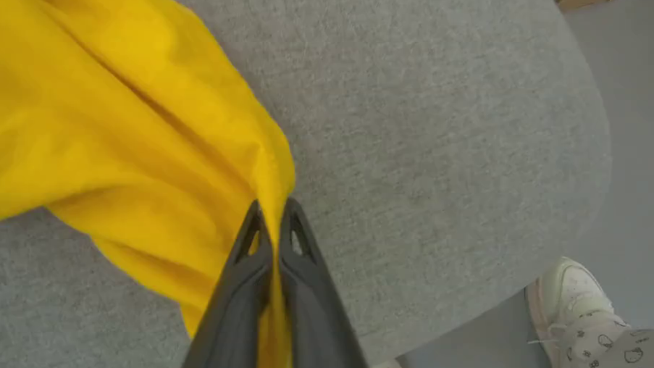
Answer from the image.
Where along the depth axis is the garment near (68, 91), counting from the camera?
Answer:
10.5 centimetres
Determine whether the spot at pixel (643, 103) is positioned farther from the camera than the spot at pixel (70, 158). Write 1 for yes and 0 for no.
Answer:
1
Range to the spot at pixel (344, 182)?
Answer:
15.4 centimetres
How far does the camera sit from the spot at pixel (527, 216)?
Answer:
18.8 centimetres
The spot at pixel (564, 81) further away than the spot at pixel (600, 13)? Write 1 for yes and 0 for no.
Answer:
0
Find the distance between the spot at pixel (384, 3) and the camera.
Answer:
16.8 centimetres
